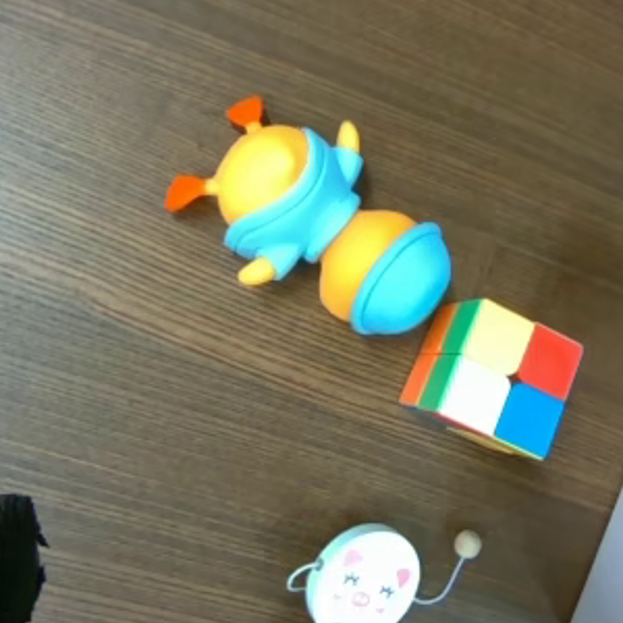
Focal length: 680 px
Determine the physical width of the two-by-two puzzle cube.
6 centimeters
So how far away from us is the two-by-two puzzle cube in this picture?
26 centimeters
